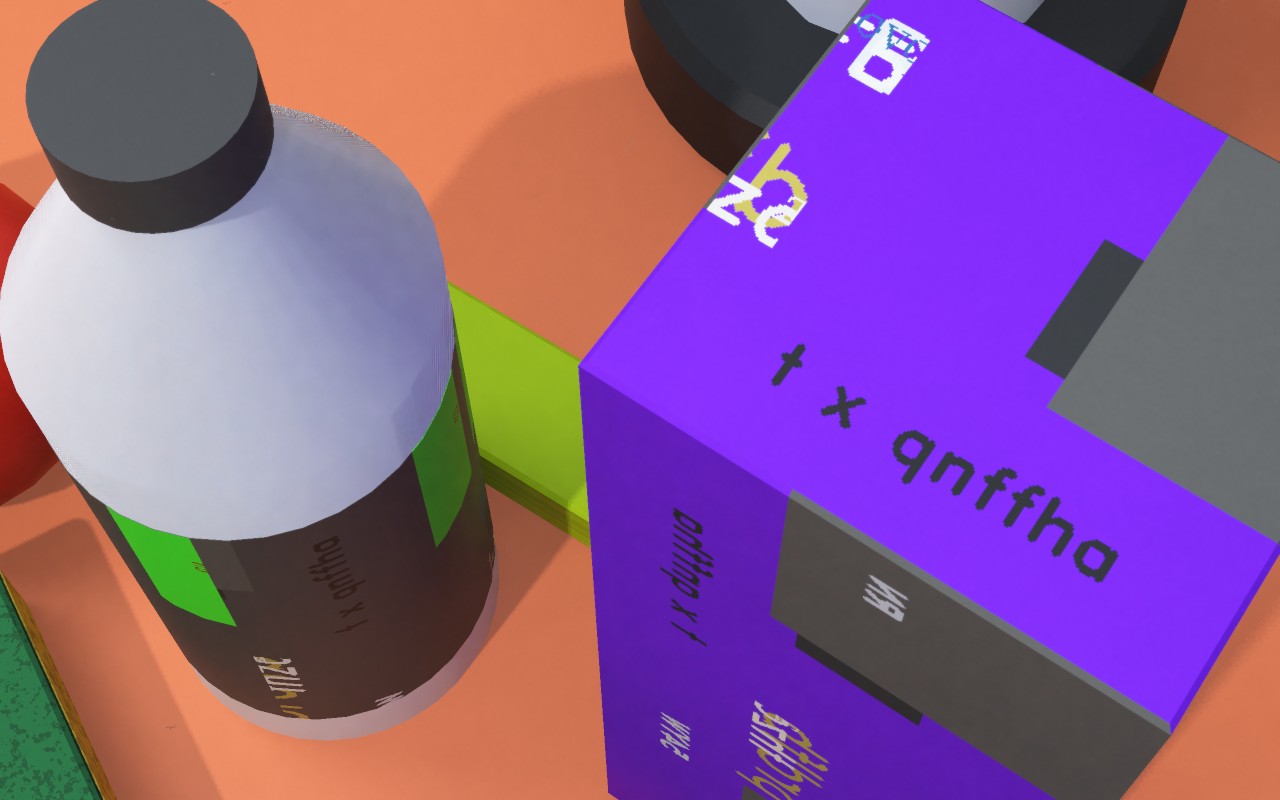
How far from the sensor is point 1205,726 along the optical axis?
0.42m

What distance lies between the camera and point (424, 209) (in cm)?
32.2

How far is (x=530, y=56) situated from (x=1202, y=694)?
21.2 centimetres

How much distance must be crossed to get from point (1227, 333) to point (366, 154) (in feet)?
0.45

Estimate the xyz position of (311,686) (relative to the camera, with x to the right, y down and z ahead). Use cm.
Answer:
(-6.2, 5.4, 38.6)

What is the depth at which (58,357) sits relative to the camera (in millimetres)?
298

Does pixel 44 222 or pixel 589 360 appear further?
pixel 44 222

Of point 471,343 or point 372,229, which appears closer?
point 372,229

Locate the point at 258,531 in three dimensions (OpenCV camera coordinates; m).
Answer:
(-0.059, 0.020, 0.317)

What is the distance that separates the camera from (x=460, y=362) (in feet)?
1.13

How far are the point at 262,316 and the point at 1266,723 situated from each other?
23.5 cm

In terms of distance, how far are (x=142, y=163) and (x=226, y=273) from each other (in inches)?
1.02

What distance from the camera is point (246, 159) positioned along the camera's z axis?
27.0cm

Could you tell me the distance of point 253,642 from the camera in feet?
1.19

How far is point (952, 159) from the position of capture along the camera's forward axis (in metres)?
0.25

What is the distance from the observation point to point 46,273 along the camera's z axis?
0.970 feet

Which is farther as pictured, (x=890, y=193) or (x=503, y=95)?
(x=503, y=95)
